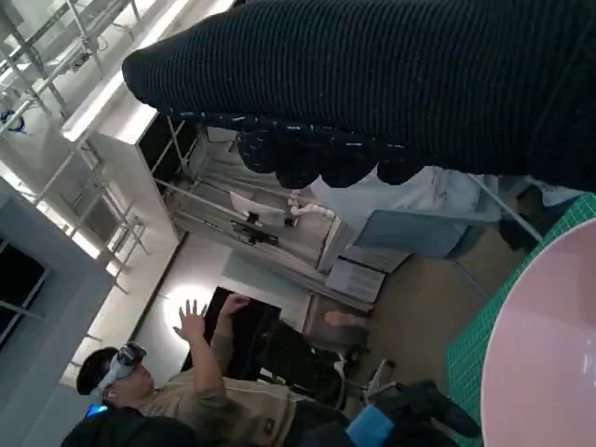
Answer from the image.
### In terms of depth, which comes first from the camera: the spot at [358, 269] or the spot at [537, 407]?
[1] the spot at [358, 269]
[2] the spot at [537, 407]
2

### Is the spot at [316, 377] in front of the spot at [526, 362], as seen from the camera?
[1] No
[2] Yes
1

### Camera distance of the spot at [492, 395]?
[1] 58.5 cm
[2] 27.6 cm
2

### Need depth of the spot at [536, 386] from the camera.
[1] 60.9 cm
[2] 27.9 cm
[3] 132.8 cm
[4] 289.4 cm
2

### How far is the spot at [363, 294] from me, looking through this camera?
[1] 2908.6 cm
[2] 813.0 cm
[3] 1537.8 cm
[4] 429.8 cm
4

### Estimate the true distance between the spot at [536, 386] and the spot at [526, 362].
1.7 cm

